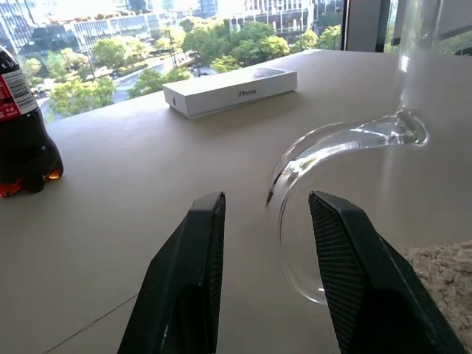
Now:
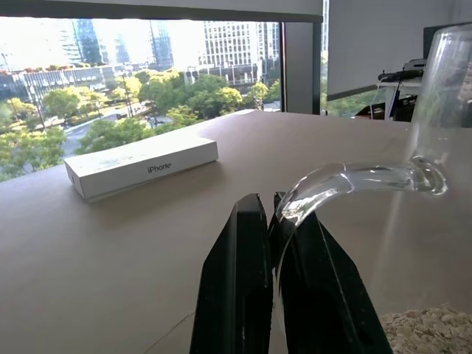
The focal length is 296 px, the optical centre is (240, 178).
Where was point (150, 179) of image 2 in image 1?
[240, 103]
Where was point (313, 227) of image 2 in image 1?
on the gripper
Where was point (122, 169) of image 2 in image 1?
[217, 92]
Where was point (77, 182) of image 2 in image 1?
[180, 102]
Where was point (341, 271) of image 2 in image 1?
on the gripper
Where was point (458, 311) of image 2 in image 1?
out of view
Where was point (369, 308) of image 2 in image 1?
on the gripper
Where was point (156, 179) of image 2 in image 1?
[245, 103]
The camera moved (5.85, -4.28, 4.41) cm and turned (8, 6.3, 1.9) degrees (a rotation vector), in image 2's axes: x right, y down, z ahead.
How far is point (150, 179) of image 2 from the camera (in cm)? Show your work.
In image 1: (240, 103)
Lens distortion: small
Corrected for the turn = (240, 103) rotated by (-8, -6.3, -1.9) degrees = (206, 146)
Parallax in x = 206 - 150 = 56 px
Pixels from centre = 206 - 240 = -34 px
Depth = (focal length * move right - pixels from centre * move ahead) / parallax = (296 * 5.85 - (-34) * 4.41) / 56 = (1731.6 - (-149.94)) / 56 = 1881.54 / 56 = 33.6 cm
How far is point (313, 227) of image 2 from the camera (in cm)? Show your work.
In image 1: it moves with the camera, so can't triangulate
Depth by eye ≈ 7.4 cm
